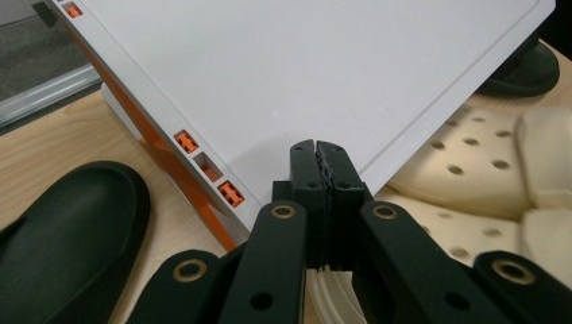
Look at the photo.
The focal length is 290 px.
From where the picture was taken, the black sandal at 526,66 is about 15.1in away.
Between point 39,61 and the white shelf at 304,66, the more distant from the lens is point 39,61.
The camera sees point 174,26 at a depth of 5.2in.
